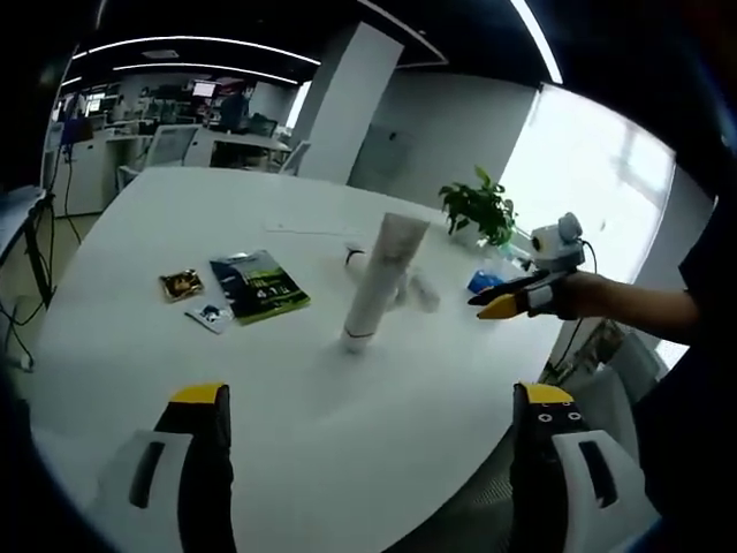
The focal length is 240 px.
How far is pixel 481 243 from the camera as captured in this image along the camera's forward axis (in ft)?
3.539

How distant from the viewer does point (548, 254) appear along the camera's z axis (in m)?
0.265

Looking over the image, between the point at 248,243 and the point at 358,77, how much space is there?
2963mm

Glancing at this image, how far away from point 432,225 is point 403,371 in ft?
3.227

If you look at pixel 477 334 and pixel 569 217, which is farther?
pixel 477 334

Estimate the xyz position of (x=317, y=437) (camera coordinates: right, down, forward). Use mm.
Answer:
(-54, 156, 194)

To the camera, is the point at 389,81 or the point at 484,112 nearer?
the point at 484,112

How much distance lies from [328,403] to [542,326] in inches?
28.70

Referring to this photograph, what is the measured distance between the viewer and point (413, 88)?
9.392 feet

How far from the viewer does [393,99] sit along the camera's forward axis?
10.391ft

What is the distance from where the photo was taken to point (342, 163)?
2.919m

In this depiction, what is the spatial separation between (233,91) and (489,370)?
226.67 inches

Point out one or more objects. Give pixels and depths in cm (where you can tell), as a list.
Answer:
- green printed packet [258,287]: 33.9 cm
- round white tabletop [137,380]
- potted green plant [476,207]: 96.2 cm

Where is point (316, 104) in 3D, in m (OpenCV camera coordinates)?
(-0.694, -2.089, 2.362)

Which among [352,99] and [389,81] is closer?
[352,99]

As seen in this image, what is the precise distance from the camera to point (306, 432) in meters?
0.195

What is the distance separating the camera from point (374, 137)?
11.475ft

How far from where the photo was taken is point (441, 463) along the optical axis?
7.99 inches
